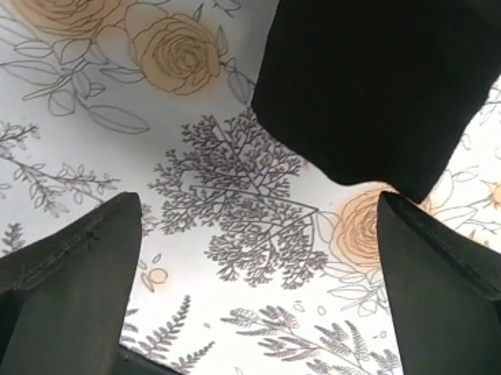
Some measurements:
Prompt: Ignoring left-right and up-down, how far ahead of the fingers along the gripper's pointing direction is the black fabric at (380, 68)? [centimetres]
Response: About 1.3 cm.

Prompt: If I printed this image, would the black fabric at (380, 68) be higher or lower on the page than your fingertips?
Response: Higher.

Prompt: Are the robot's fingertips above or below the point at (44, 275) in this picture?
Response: Above.

